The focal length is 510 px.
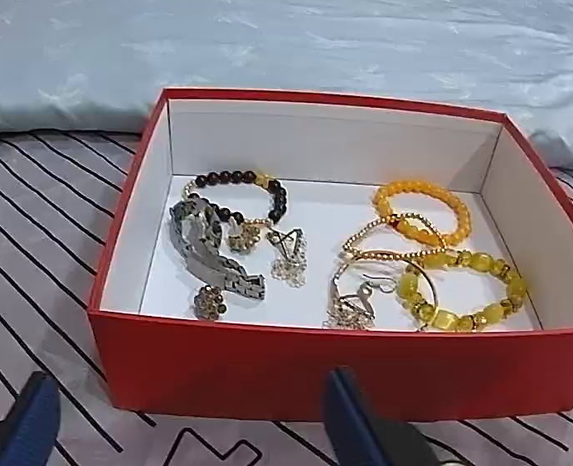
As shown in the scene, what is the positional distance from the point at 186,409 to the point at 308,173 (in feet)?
0.615

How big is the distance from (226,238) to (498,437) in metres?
0.183

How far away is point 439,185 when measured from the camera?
0.350 meters

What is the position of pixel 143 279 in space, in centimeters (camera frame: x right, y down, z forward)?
(-7.2, 2.4, 25.3)

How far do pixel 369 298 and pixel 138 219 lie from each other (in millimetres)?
127

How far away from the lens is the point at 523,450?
205 mm

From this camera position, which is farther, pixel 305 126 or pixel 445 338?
pixel 305 126

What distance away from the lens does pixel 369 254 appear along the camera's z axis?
0.283 meters

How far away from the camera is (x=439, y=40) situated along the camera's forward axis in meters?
0.508

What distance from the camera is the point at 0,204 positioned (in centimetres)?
29.3

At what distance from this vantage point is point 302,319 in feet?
0.832

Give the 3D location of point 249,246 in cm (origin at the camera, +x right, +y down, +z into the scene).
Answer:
(-2.1, 0.8, 28.5)

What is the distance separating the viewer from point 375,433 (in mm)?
92

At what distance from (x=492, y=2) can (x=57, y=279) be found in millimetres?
768

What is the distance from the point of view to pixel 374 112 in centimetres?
31.4

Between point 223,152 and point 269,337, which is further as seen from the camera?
point 223,152

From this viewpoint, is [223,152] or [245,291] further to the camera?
[223,152]
